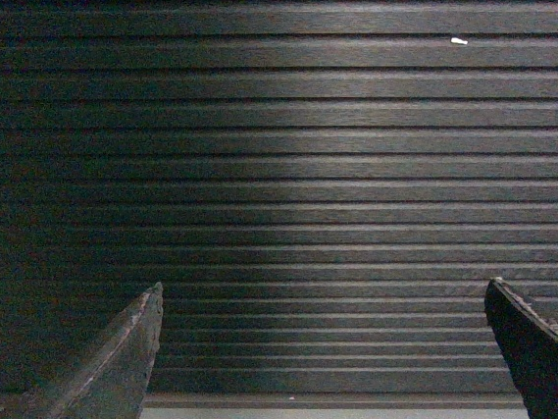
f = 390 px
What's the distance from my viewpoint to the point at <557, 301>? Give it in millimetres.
Approximately 377 millimetres.
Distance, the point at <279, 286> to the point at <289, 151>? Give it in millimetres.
roughly 142 millimetres
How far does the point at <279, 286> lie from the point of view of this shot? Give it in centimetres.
Approximately 38.4 centimetres.
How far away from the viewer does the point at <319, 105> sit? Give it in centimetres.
Looks like 28.9 centimetres.
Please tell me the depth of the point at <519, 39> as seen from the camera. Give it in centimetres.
Roughly 26.7 centimetres from the viewpoint.
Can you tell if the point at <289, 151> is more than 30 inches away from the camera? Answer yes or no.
no
